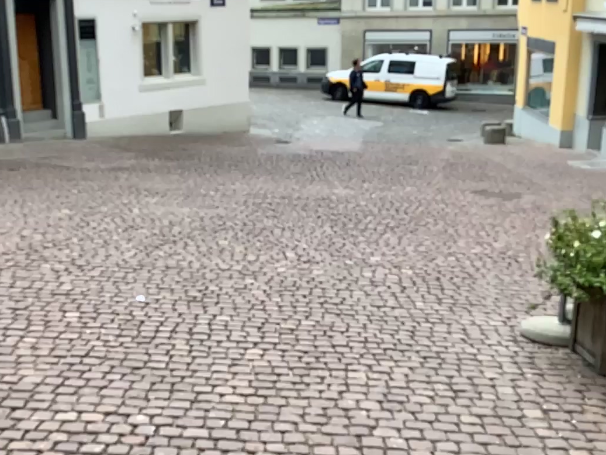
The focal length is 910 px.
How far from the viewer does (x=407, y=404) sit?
417 centimetres

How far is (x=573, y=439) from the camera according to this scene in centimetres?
388

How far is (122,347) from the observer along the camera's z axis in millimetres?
4746

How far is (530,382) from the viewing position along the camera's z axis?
4.60 meters

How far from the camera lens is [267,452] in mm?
3546

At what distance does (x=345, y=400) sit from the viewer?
13.7ft
